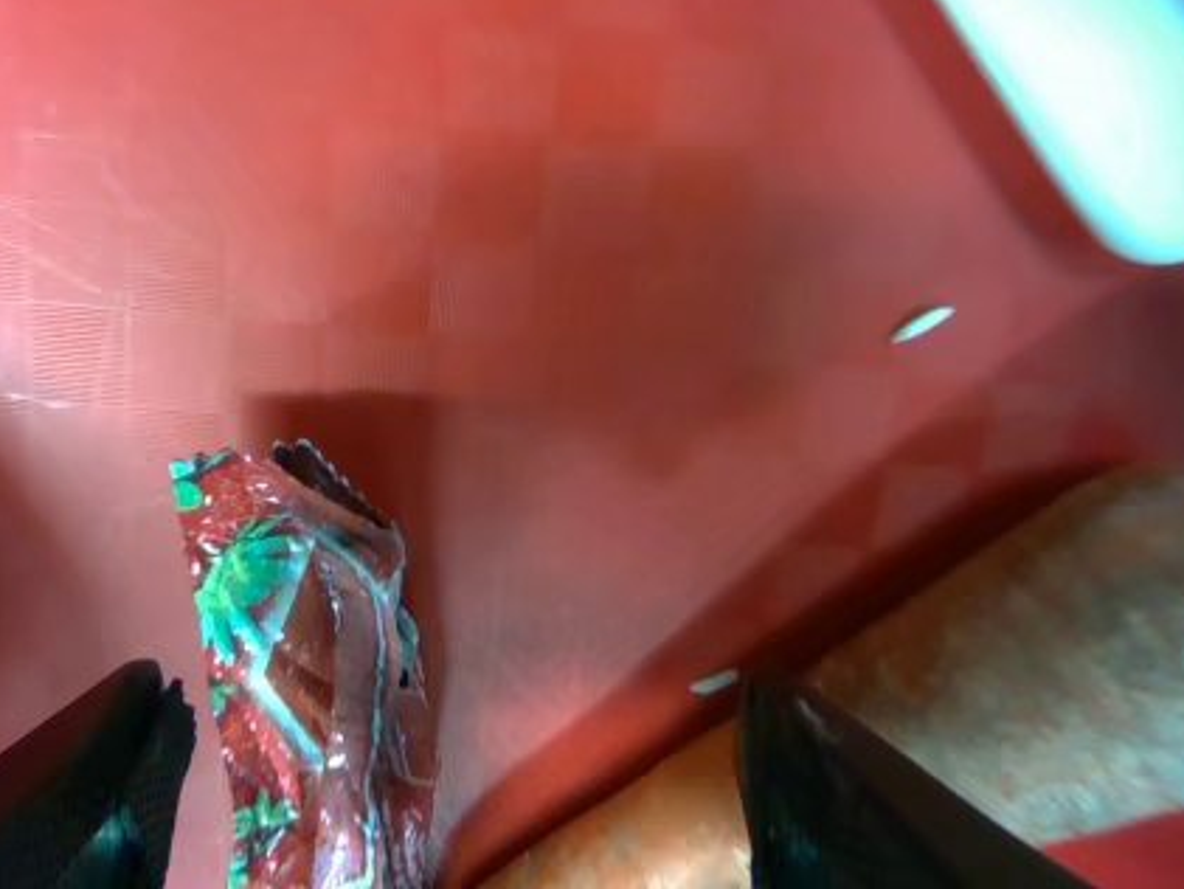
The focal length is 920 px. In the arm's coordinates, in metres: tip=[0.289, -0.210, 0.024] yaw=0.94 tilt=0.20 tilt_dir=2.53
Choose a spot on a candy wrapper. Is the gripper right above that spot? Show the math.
Candy wrapper: at (296, 552)
Going straight down, the gripper lands at: (456, 563)
Error right in the image ~ -0.018 m
Error up in the image ~ 0.016 m
Image right, in the arm's axes = (cos(yaw), sin(yaw)) = (cos(0.94), sin(0.94)) = (0.590, 0.808)
Image up, in the arm's axes = (-sin(yaw), cos(yaw)) = (-0.808, 0.590)
Move = error right * image right + error up * image up = -0.018 * (0.590, 0.808) + 0.016 * (-0.808, 0.590) = (-0.024, -0.005) m
Target = tip + move = (0.289, -0.210) + (-0.024, -0.005) = (0.265, -0.215) m
Distance to move = sqrt((-0.024)**2 + (-0.005)**2) = 0.025 m
Lined up (within 0.02 m)? 0.025 >= 0.02, so no
